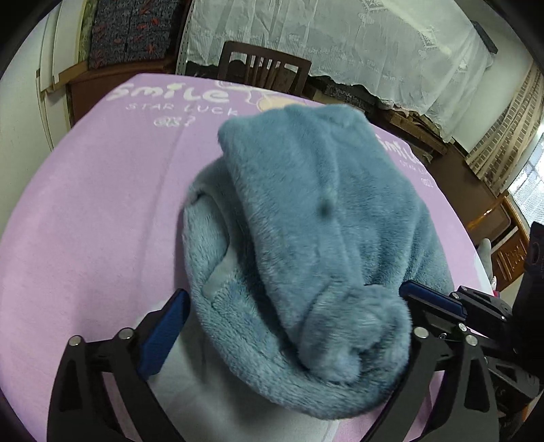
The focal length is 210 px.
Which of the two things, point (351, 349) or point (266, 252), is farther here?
point (266, 252)

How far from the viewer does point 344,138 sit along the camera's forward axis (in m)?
0.140

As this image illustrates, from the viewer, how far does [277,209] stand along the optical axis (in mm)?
97

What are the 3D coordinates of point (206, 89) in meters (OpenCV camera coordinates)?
(-0.125, -0.267, 0.313)

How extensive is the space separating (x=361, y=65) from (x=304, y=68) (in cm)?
40.3

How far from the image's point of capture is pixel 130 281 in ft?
0.365

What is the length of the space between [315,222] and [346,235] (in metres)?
0.021

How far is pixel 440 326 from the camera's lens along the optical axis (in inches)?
2.97

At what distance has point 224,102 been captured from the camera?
29.9 centimetres

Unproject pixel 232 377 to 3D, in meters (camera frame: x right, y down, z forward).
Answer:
(-0.024, 0.086, 0.100)

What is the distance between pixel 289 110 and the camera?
0.439 ft

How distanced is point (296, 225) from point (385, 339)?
6.3 centimetres

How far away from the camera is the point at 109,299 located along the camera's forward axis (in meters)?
0.098

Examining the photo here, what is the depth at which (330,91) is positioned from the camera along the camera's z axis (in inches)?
34.48

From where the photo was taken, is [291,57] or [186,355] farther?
[291,57]

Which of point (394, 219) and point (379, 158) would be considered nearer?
point (394, 219)

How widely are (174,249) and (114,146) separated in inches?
6.35

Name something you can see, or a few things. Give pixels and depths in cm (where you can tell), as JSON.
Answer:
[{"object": "purple table cover", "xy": [102, 211], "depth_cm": 12.9}, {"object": "white lace curtain", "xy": [340, 37]}, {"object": "blue fleece garment", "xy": [320, 218], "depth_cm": 10.0}, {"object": "wooden chair", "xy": [265, 71], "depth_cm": 59.7}]
